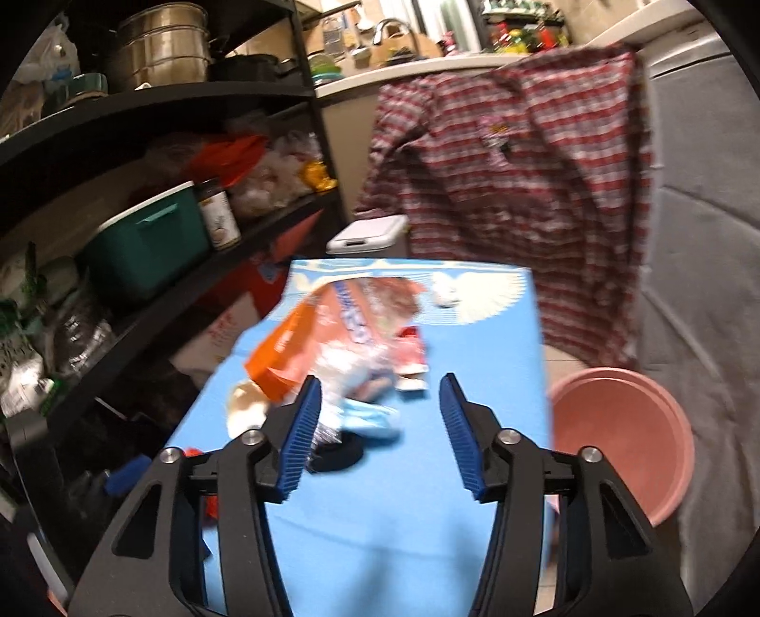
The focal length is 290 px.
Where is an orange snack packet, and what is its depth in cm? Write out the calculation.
Position in the image: (352, 311)
Edges: (247, 374), (411, 281)
Apparent size = √((411 − 247)² + (374 − 281)²) = 189 px
True size ≈ 23.3 cm
Depth = focal length × true size / apparent size = 290 × 23.3 / 189 = 35.8 cm
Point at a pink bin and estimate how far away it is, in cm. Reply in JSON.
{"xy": [621, 412], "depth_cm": 32.1}
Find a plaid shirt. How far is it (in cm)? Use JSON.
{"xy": [523, 163], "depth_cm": 57.2}
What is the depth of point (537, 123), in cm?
45.3
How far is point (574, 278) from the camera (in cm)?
61.6
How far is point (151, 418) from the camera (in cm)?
46.3
